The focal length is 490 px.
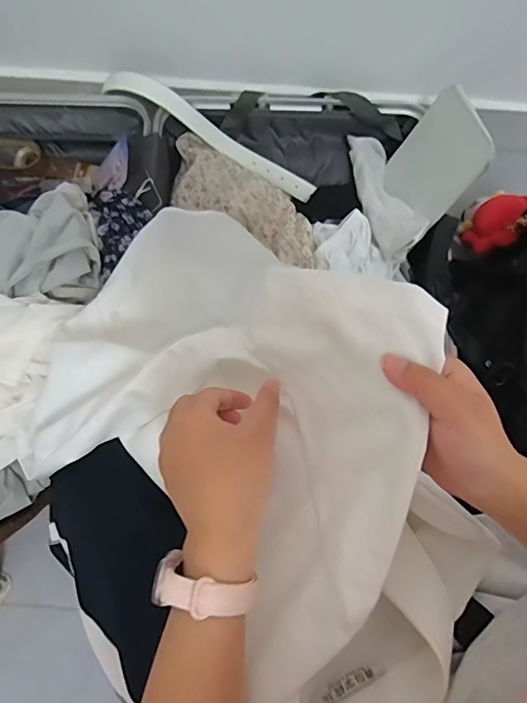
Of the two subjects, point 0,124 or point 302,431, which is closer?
point 302,431

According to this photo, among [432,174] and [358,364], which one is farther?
[432,174]

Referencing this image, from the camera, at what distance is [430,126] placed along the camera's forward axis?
2.231 ft

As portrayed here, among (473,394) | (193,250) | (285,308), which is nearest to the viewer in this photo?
(473,394)

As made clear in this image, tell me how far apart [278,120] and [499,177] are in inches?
14.85

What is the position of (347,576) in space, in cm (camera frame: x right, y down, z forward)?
(5.0, 13.5, 29.8)

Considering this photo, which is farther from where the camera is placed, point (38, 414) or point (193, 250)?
point (193, 250)

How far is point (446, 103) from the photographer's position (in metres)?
0.653

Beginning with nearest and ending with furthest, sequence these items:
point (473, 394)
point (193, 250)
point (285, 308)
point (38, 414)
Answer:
1. point (473, 394)
2. point (285, 308)
3. point (38, 414)
4. point (193, 250)

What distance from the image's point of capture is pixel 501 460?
0.937 ft

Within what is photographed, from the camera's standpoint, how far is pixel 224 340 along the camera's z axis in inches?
15.20

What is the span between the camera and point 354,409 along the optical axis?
326mm

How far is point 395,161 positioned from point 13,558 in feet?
2.601

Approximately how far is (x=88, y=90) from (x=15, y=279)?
349 mm

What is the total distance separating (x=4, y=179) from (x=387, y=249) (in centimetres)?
60.5

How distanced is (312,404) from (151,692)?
19.7cm

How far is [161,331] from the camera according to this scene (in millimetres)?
559

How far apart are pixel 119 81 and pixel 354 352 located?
567 mm

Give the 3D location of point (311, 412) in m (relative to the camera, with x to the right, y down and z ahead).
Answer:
(0.035, 0.045, 0.360)

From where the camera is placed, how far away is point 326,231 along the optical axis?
0.698 m

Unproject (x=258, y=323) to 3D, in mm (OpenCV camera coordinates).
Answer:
(-4, -21, 378)

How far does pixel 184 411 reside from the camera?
33.5 centimetres

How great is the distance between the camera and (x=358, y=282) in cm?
32.1
